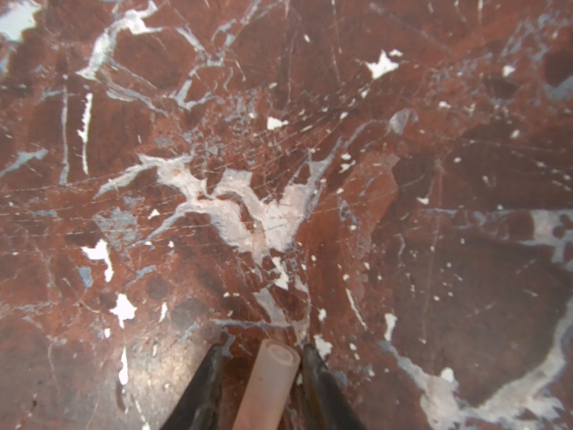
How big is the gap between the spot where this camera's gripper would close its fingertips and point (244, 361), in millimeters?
7

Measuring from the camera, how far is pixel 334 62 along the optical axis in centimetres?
10.4

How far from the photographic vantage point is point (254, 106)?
0.100 meters

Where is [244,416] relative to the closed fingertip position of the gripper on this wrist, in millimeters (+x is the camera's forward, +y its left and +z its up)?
(-1, 5, -22)

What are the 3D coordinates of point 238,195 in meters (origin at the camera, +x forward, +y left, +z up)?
(0.098, 0.020, 0.007)

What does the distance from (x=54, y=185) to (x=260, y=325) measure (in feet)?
0.334

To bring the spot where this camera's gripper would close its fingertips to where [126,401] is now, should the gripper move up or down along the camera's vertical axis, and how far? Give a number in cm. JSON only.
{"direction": "down", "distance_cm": 2.0}

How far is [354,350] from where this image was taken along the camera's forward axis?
0.101m

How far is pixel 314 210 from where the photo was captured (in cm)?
10.1

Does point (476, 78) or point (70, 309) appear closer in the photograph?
point (70, 309)

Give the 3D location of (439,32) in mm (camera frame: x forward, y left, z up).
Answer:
(109, -63, 71)

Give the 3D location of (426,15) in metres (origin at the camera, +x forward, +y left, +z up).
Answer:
(0.109, -0.058, 0.078)

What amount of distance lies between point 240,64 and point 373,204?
7.7 cm

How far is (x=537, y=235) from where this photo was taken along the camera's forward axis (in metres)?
0.110

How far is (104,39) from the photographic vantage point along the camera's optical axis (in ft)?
0.311

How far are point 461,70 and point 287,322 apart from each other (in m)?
0.121

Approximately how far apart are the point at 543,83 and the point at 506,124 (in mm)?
22

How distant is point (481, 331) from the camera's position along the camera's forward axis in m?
0.106

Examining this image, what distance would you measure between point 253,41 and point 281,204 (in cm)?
6.6

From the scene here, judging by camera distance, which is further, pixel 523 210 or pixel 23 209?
pixel 523 210

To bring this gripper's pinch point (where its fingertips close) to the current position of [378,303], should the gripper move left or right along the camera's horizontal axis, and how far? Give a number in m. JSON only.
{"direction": "right", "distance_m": 0.049}

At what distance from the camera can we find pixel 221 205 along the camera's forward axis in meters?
0.097

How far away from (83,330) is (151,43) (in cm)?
11.6

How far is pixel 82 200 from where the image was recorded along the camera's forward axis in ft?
0.300

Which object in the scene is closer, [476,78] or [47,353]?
[47,353]
